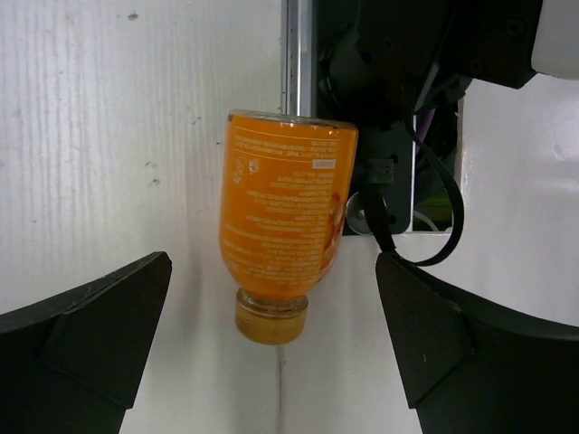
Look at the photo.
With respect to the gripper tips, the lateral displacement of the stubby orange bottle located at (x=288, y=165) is 4 millimeters to the right.
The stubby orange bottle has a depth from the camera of 146 millimeters.
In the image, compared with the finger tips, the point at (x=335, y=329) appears lower.
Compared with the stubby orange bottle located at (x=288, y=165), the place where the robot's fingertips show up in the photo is lower.
